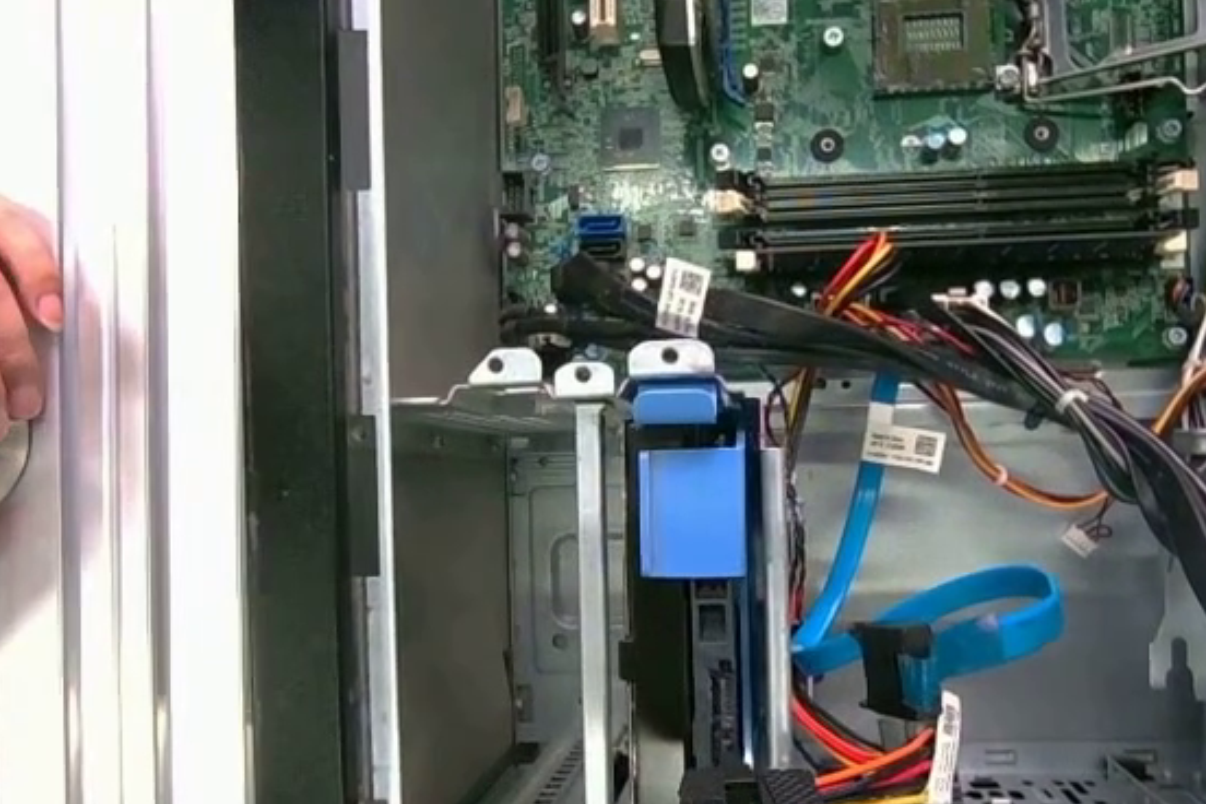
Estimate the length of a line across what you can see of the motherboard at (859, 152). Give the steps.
True size ≈ 24.2 cm
Edges: (505, 152), (1187, 152)
Apparent size = 1187 - 505 = 682 px
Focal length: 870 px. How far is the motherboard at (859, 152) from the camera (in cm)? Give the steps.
Distance = focal length · true size / apparent size = 870 · 24.2 / 682 = 30.9 cm
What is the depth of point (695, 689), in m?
0.181
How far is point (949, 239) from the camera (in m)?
0.291
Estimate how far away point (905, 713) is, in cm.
19.7
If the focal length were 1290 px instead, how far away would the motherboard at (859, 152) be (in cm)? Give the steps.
Distance = focal length · true size / apparent size = 1290 · 24.2 / 682 = 45.8 cm
